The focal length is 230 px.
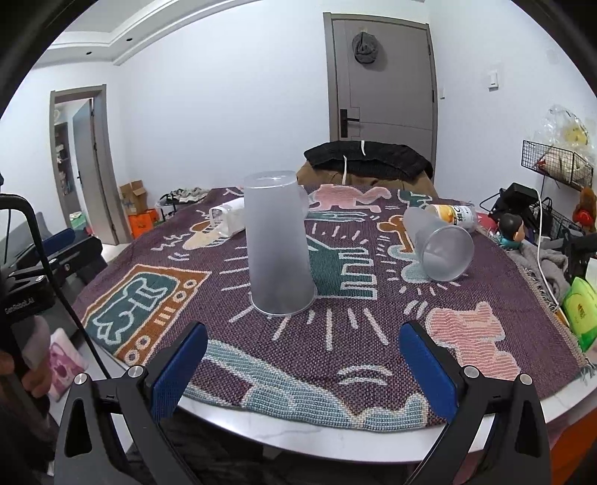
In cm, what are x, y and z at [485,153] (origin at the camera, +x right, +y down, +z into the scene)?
(98.6, -54.8, 84.2)

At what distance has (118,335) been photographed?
22.0cm

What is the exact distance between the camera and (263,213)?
0.708 feet

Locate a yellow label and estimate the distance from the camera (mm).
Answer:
(453, 215), 394 mm

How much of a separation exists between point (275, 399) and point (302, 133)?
1879 millimetres

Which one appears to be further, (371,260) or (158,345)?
(371,260)

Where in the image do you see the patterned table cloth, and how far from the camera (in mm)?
(346, 339), 226 mm

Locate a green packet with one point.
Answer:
(580, 310)

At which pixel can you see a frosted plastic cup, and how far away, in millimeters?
[278, 246], 232 millimeters

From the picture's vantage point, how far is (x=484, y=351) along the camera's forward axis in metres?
0.178

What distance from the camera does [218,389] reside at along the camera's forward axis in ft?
0.577

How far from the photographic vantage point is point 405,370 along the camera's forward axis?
0.183 meters

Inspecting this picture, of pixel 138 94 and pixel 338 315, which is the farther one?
pixel 138 94

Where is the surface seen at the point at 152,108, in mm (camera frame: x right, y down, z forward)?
(-1578, -1562, 1656)

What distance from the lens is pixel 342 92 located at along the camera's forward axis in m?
1.449

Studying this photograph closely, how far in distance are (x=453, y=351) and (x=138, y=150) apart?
9.708 ft

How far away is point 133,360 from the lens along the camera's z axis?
0.625ft

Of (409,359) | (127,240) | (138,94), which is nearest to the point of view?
(409,359)

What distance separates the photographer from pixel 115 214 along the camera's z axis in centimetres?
212.5

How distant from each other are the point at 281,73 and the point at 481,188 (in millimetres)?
1677

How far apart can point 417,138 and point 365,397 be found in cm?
194.7
